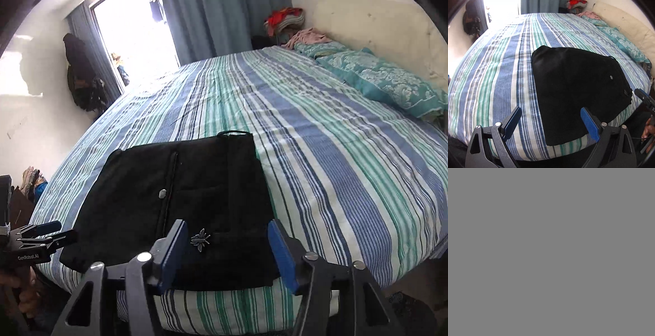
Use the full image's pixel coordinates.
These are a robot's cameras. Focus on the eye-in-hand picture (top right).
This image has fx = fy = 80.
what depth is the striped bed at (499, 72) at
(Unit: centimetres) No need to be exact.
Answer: 22cm.
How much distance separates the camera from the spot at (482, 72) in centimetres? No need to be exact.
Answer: 22cm.
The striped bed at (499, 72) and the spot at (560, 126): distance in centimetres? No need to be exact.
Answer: 24cm.
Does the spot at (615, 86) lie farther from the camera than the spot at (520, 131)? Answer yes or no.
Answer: Yes.
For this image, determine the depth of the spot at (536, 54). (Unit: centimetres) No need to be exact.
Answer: 22cm.
